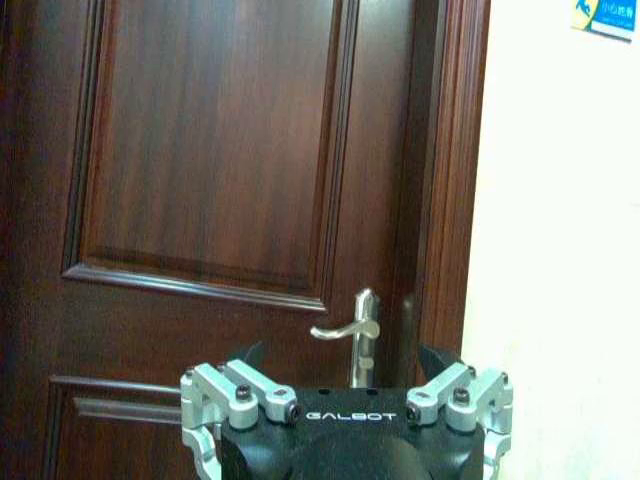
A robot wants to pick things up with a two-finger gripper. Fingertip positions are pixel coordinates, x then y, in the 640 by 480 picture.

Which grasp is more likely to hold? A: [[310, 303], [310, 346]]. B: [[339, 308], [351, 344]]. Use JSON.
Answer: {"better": "B", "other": "off_balance"}

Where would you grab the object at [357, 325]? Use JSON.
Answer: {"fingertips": [[342, 340], [343, 313]]}

